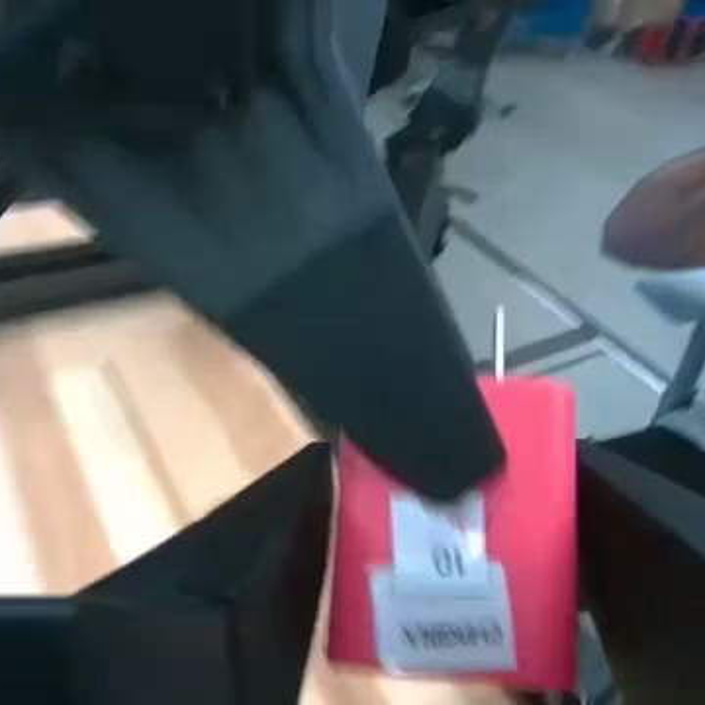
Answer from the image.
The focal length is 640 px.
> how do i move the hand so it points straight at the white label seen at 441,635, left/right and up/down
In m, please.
0.004 m to the left, 0.006 m down
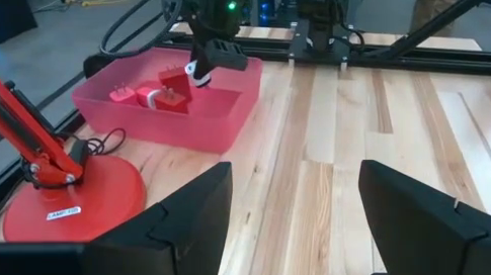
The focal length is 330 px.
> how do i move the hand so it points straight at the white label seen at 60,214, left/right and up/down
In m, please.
0.244 m to the left, 0.168 m down
